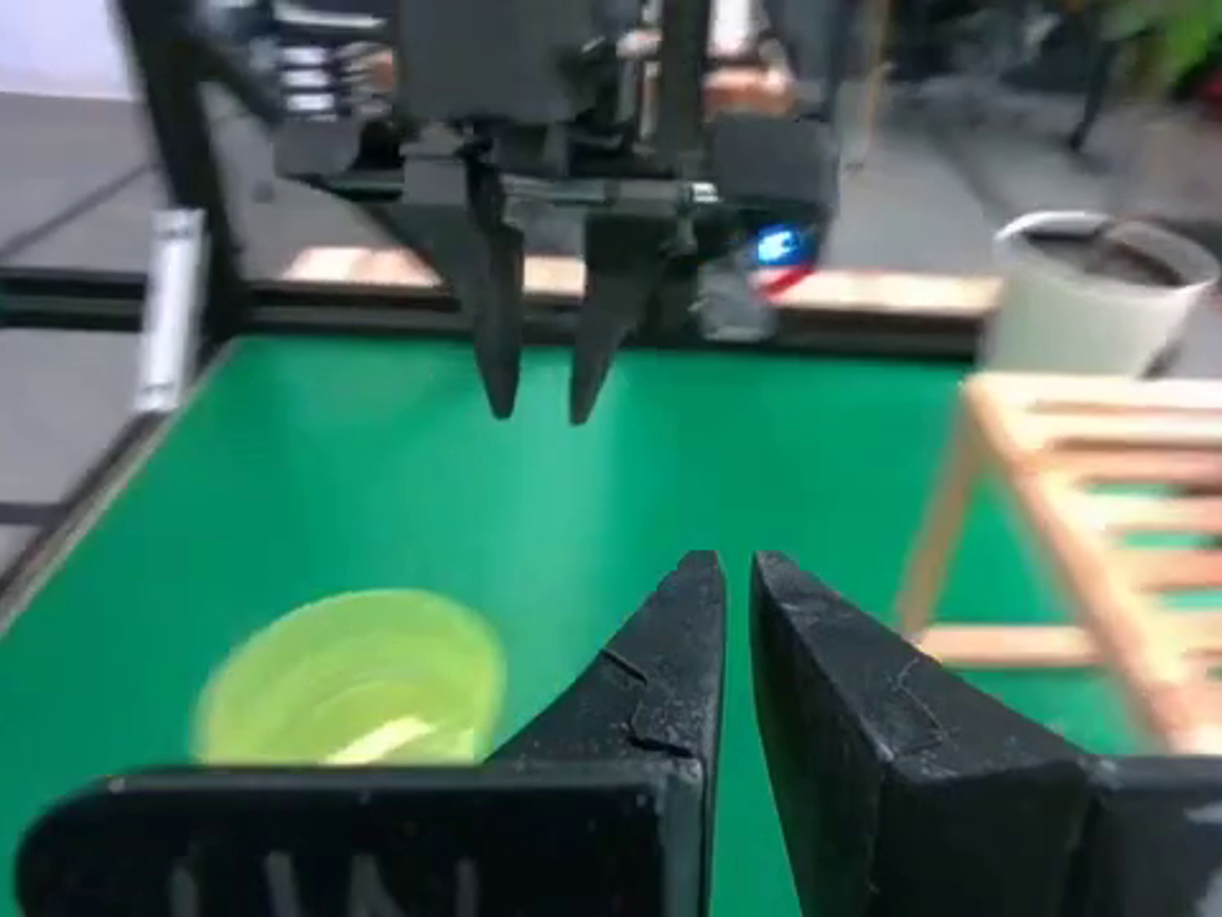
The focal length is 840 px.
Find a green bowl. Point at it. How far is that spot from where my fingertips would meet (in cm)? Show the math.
Where the fingertips would meet: at (756, 608), depth ≈ 10.9 cm
Green bowl: at (362, 683), depth ≈ 40.8 cm
Forward = object depth - fingertip depth = 40.8 - 10.9 = 29.9 cm
Right of the fingertips ≈ -16.4 cm
Down from the fingertips ≈ 8.8 cm
Distance = √(forward² + right² + down²) = √(29.9² + (-16.4)² + 8.8²) = 35.2 cm
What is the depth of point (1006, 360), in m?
0.635
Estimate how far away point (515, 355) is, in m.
0.289
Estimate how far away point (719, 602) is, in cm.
9.1
